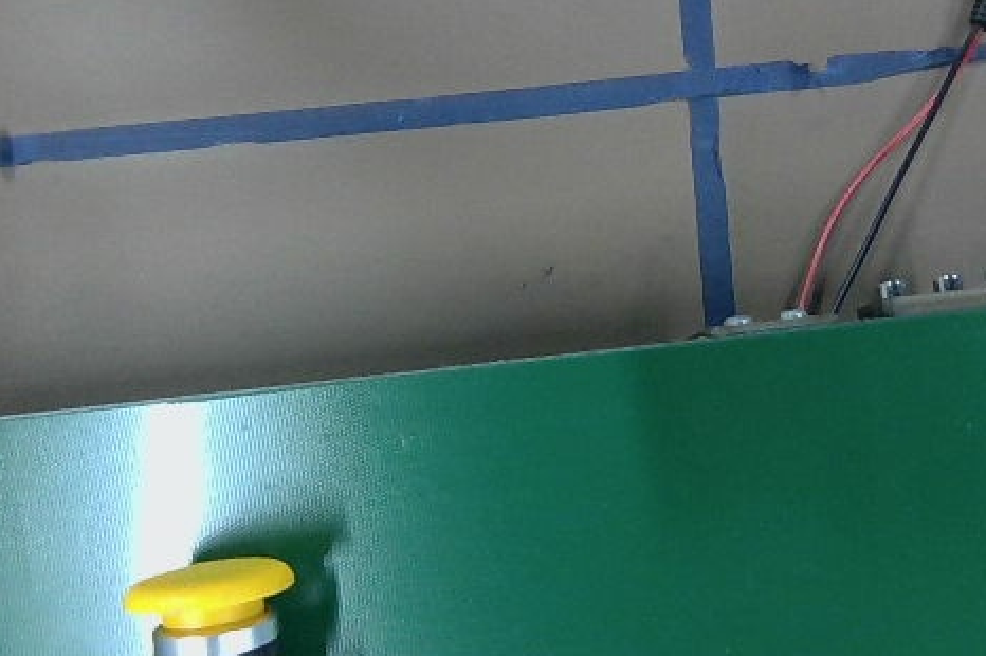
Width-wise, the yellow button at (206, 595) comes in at 1.7 centimetres.
